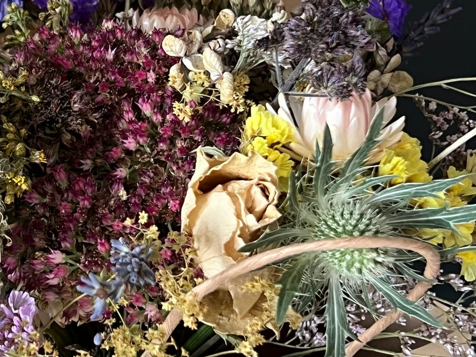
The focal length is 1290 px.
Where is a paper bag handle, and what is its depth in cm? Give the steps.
Location: (321, 246)
Edges: (170, 312), (438, 268)
Size in pixels = √((438 - 170)² + (312 - 268)²) = 272 px
Actual size ≈ 8.3 cm
Distance from the camera = focal length × actual size / size in pixels = 1290 × 8.3 / 272 = 39.4 cm
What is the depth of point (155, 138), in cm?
43.4
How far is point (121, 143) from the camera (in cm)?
43.3
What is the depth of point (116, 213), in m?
0.426
